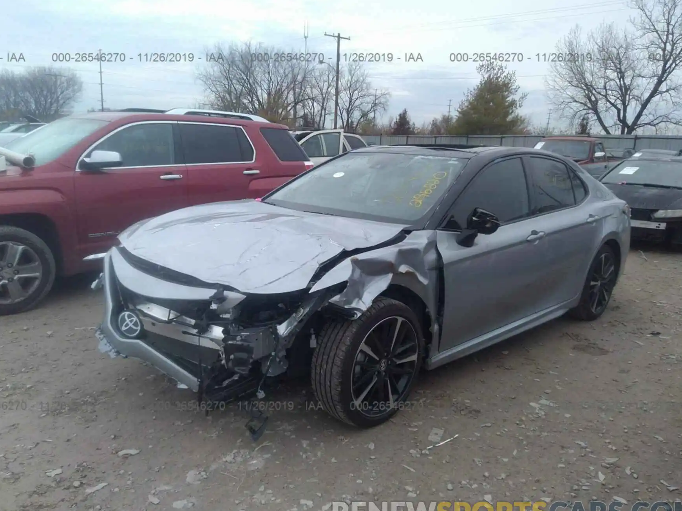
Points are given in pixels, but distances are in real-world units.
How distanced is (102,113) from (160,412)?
3893 millimetres

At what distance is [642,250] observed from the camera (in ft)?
31.1

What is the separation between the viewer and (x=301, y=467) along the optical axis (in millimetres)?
2984

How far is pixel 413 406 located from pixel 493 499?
0.93 m

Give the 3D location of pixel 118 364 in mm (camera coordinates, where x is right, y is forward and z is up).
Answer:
(-1618, 4091, -793)

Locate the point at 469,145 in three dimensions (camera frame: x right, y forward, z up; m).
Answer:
(1.08, 4.77, 0.93)

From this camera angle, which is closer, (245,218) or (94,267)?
(245,218)

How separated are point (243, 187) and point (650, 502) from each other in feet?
16.4

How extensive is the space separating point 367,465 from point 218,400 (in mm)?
873

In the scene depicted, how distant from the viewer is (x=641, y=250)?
31.1ft

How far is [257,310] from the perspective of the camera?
2953mm

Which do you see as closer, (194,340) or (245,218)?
(194,340)

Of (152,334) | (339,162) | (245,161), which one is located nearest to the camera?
(152,334)

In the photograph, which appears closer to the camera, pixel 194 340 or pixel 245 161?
pixel 194 340

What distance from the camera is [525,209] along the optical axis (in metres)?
4.37

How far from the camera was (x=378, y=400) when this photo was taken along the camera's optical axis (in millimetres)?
3379

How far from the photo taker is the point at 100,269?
5.74 metres

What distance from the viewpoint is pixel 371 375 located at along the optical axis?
3.28 m

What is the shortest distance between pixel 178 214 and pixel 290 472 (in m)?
2.06

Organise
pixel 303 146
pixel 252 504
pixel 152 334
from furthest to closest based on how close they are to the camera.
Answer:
pixel 303 146 > pixel 152 334 > pixel 252 504

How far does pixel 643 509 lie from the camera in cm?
281

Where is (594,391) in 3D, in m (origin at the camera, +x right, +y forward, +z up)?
(1.82, 4.05, -0.98)

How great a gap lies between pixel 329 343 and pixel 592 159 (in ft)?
43.5
